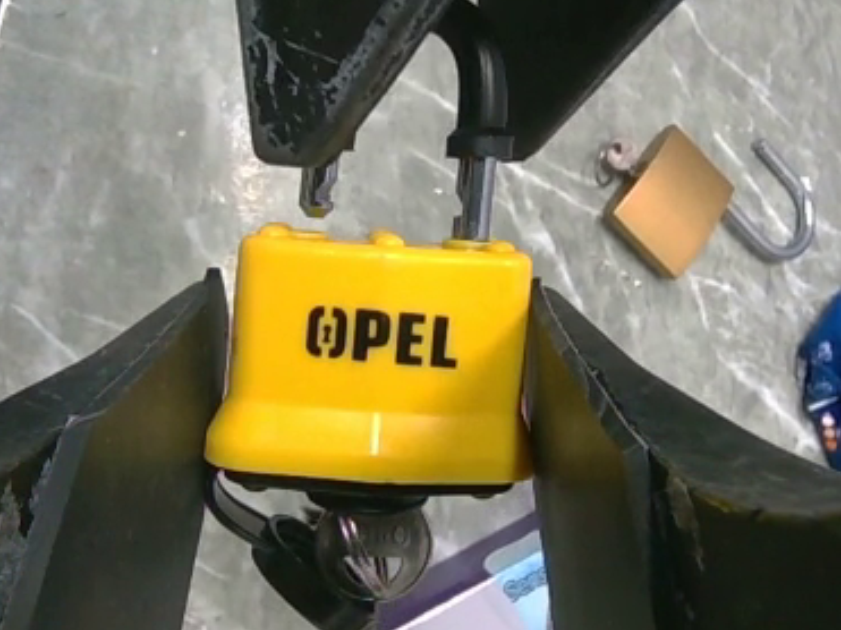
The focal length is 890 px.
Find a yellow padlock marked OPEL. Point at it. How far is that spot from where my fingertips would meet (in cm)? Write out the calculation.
Where the fingertips would meet: at (372, 310), depth ≈ 14.9 cm
Yellow padlock marked OPEL: at (375, 375), depth ≈ 12.7 cm
Forward = object depth − fingertip depth = 12.7 − 14.9 = -2.2 cm
Right of the fingertips ≈ 0.1 cm
Down from the fingertips ≈ 0.7 cm
Straight-line distance = √(forward² + right² + down²) = √((-2.2)² + 0.1² + 0.7²) = 2.3 cm
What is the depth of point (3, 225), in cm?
35.7
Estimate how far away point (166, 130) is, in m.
0.39
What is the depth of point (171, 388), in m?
0.12
